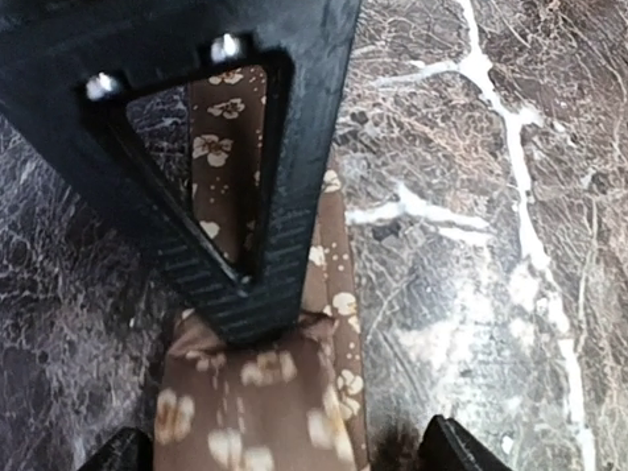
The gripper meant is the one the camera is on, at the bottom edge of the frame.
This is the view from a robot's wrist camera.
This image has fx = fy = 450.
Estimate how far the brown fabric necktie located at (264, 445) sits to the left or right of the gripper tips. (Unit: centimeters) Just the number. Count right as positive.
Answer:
-0.5
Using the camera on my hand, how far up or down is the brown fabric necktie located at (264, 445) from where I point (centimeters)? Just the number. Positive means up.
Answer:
2.2
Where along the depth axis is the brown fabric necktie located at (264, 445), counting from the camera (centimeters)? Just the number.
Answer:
7.0
